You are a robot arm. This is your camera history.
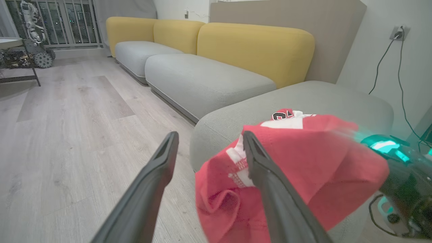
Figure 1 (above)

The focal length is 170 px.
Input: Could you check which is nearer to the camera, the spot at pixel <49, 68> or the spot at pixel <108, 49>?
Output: the spot at pixel <49, 68>
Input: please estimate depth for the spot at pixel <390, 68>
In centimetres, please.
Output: 107 centimetres
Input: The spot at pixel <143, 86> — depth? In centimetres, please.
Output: 179 centimetres
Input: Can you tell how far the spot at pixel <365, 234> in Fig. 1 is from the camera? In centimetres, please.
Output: 60 centimetres
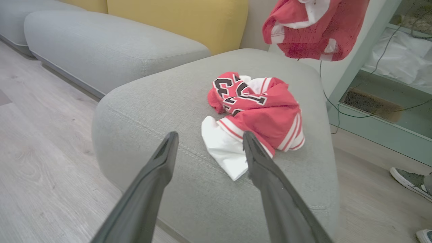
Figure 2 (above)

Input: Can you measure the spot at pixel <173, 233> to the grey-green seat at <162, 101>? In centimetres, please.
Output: 38 centimetres
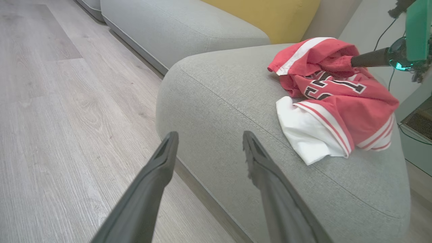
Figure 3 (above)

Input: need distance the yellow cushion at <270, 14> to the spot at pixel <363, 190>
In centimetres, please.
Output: 101 centimetres
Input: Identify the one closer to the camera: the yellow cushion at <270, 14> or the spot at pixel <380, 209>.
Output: the spot at pixel <380, 209>
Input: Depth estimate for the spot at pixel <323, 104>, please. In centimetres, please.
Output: 24 centimetres
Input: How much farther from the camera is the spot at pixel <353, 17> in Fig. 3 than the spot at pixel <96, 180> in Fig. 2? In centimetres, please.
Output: 52 centimetres
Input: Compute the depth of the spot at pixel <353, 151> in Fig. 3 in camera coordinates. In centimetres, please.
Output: 26 centimetres
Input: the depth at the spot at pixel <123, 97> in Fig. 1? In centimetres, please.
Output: 153 centimetres
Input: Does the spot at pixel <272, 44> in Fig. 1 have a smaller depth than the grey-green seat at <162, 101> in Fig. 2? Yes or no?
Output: no
